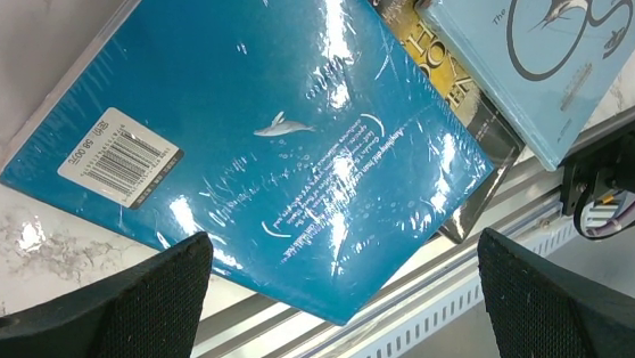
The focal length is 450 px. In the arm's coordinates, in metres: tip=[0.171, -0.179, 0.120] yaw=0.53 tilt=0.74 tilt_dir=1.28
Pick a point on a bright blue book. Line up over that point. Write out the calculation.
Bright blue book: at (245, 106)
Where the gripper would land: (251, 168)
Offset right in the picture: about -0.002 m
Offset up in the picture: about 0.031 m
Picture right, in the arm's axes = (cos(yaw), sin(yaw)) = (cos(0.53), sin(0.53)) = (0.863, 0.506)
Picture up, in the arm's axes = (-sin(yaw), cos(yaw)) = (-0.506, 0.863)
Move = offset right * picture right + offset up * picture up = -0.002 * (0.863, 0.506) + 0.031 * (-0.506, 0.863) = (-0.017, 0.026) m
Target = tip + move = (0.171, -0.179) + (-0.017, 0.026) = (0.154, -0.153) m
Distance to move = sqrt((-0.017)^2 + 0.026^2) = 0.031 m
Lined up before the move (within 0.02 m)? 0.031 >= 0.02, so no
